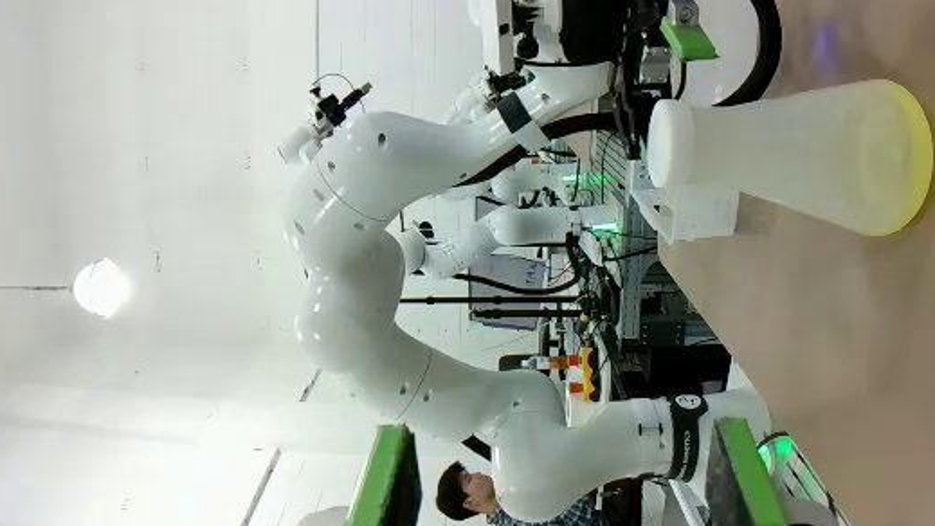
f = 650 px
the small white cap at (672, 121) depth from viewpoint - 35 cm
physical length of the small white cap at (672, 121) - 5 cm
